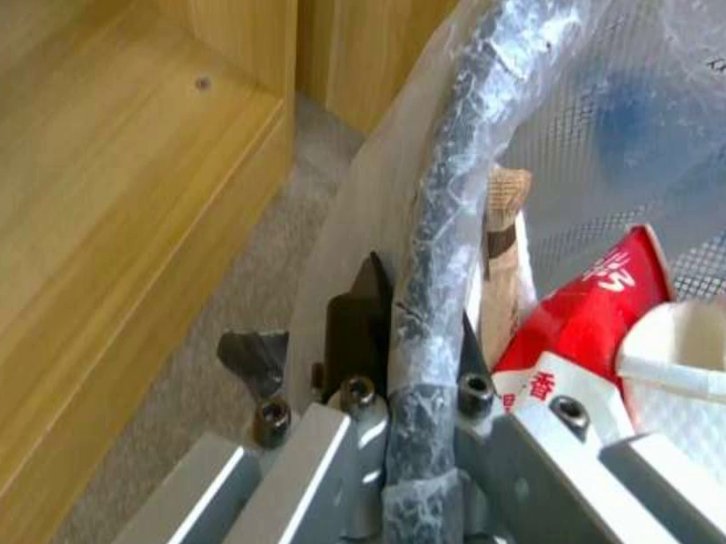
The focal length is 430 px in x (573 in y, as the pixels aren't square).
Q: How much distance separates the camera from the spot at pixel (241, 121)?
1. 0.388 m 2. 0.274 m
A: 1
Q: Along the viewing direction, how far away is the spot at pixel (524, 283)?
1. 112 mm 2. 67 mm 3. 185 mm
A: 3
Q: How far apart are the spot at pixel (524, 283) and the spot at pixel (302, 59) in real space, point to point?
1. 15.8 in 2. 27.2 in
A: 1
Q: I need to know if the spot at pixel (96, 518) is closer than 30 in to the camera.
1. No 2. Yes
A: 2
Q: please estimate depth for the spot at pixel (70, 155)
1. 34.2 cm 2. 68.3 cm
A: 1
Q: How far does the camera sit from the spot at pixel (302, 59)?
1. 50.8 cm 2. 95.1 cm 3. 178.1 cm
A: 1
